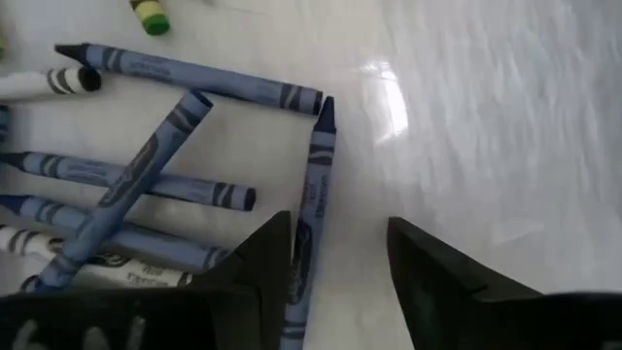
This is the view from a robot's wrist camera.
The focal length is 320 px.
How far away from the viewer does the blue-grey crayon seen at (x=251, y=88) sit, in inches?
Around 4.0 inches
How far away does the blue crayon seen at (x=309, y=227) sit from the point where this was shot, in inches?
Around 4.0 inches
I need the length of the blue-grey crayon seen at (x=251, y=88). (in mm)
Around 92 millimetres
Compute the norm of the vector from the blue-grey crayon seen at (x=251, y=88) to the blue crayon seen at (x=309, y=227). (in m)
Around 0.049 metres
